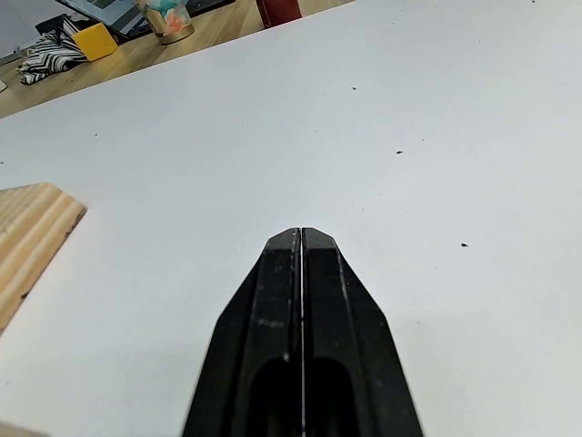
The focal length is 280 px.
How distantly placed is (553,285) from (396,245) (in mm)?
51

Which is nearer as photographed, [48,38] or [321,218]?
[321,218]

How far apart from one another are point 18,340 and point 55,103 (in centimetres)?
37.2

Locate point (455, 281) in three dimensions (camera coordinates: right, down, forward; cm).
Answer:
(5.7, 2.0, 10.0)

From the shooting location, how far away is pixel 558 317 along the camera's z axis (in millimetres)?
85

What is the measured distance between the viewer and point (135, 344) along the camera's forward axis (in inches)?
4.54

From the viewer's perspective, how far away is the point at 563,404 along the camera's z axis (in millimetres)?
72

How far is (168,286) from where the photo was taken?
0.13 meters

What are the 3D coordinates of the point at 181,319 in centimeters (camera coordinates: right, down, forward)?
(-4.9, 3.9, 11.7)

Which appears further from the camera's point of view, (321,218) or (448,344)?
(321,218)

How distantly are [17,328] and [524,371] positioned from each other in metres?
0.22

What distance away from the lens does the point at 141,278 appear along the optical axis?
0.454 feet

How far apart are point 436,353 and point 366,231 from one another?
5.3 centimetres

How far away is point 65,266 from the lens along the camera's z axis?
0.16 meters

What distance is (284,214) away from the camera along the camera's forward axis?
0.462 ft

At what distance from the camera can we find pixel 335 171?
15.2 cm

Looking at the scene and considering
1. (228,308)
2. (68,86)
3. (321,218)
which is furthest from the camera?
(68,86)

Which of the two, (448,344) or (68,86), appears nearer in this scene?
(448,344)

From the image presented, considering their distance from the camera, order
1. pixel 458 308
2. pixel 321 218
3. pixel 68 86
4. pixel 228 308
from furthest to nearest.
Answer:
pixel 68 86 → pixel 321 218 → pixel 458 308 → pixel 228 308

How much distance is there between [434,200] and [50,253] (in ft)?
0.71

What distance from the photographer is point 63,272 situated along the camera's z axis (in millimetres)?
157

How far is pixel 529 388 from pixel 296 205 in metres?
0.11

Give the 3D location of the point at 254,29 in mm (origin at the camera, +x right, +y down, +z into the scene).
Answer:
(-62, -290, 406)
